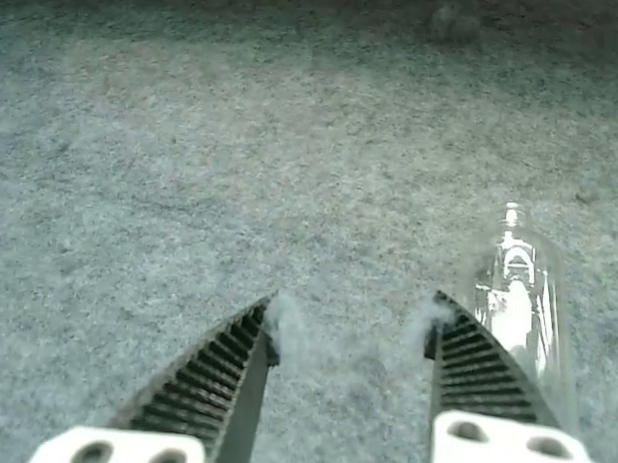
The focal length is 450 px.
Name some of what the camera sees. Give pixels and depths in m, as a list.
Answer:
- bottle (517,295): 0.211 m

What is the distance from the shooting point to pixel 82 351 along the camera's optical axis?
0.646ft

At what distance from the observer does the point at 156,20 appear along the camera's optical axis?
0.345m

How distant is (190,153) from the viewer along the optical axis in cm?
26.5

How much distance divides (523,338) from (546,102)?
0.550 feet

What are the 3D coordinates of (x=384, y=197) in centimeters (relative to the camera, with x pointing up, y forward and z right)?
(1.9, 24.5, 4.1)

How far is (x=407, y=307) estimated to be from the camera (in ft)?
0.682

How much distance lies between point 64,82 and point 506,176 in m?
0.288

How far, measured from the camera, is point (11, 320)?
20.5 centimetres

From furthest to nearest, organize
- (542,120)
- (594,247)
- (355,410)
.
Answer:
1. (542,120)
2. (594,247)
3. (355,410)

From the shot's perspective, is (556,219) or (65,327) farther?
(556,219)

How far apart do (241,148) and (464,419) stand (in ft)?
0.709

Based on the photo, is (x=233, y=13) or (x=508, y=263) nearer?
(x=508, y=263)

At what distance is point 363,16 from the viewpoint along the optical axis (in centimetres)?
34.6

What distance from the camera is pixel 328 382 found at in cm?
18.8

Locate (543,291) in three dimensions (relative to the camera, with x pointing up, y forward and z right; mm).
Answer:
(-28, 212, 110)

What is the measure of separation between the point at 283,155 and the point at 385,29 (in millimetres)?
147

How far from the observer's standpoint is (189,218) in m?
0.238
